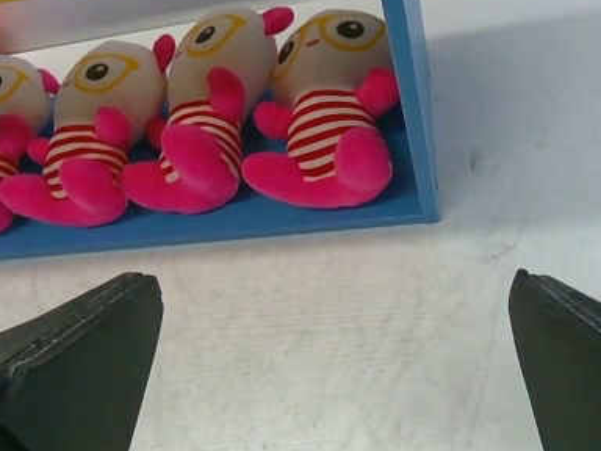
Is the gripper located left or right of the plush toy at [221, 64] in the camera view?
right
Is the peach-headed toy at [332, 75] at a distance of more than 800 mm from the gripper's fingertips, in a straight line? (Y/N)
N
